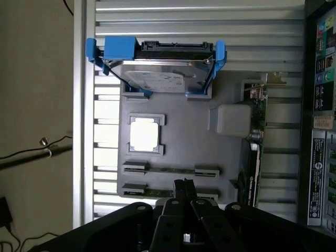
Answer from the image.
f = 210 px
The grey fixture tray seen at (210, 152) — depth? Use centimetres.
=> 32.1cm
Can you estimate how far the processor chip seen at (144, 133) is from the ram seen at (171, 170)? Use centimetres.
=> 7.2cm
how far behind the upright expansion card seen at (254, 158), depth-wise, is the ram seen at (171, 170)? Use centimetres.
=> 8.0cm
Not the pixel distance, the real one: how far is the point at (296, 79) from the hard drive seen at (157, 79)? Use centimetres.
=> 22.2cm
